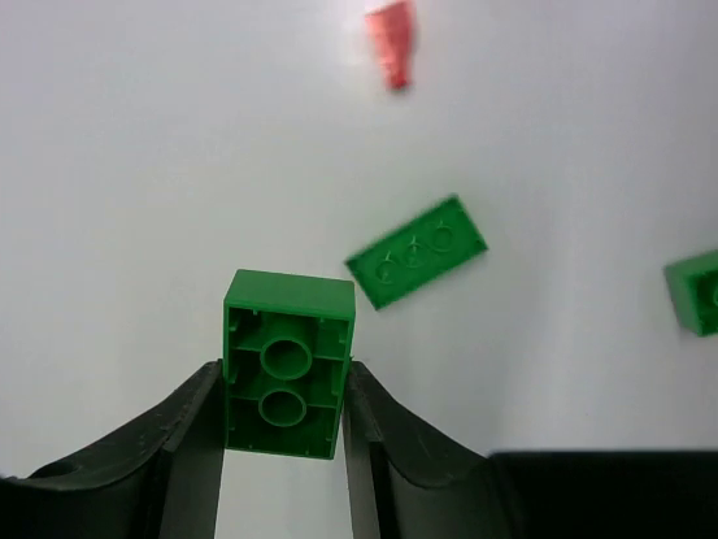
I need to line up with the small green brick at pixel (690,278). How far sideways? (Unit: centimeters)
17.8 cm to the right.
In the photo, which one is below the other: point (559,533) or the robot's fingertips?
Point (559,533).
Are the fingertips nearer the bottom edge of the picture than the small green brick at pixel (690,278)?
Yes.
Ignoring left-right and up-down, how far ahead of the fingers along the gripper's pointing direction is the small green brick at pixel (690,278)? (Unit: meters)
~0.073 m.
